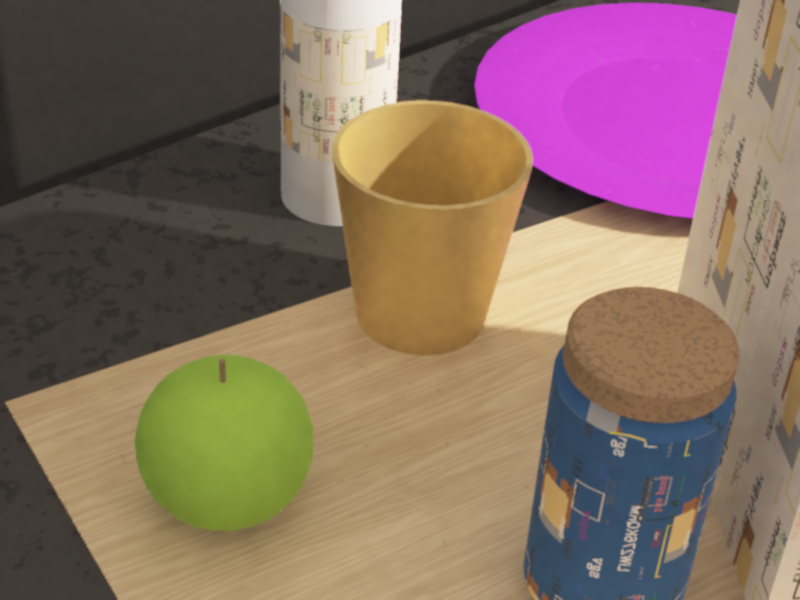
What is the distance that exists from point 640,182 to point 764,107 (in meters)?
0.24

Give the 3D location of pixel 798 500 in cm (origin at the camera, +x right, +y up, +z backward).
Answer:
(14.2, -7.1, -50.2)

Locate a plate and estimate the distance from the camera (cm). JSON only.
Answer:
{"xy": [615, 97], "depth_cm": 86.1}

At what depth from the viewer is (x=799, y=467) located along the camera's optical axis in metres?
0.50

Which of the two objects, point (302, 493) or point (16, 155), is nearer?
point (302, 493)

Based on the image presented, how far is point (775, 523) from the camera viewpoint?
52.6cm

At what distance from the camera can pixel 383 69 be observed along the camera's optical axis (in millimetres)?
703

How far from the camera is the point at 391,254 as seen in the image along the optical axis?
0.62 m

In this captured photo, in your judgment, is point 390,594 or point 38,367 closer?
point 390,594

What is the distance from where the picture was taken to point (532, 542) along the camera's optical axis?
540 mm

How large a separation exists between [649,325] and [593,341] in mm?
23

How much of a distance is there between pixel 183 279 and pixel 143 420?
0.540ft

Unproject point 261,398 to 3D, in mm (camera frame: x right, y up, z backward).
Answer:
(-54, -38, -546)

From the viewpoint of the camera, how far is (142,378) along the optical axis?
2.120 ft

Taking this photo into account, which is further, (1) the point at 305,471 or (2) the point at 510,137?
(2) the point at 510,137

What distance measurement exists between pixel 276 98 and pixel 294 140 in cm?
26.0

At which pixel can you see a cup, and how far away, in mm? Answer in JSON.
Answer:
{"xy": [422, 248], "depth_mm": 617}

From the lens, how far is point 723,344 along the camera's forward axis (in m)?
0.48

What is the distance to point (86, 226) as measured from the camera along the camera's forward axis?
73.9cm
